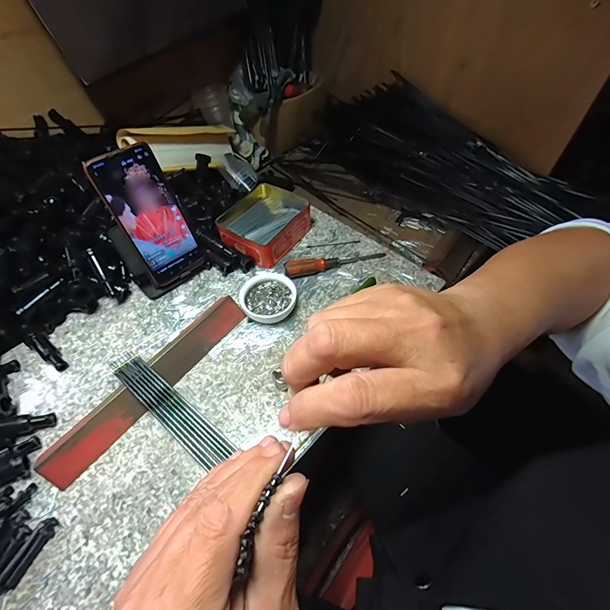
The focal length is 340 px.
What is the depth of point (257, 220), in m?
0.503
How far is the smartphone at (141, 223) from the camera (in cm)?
43.4
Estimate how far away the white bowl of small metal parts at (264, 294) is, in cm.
45.0
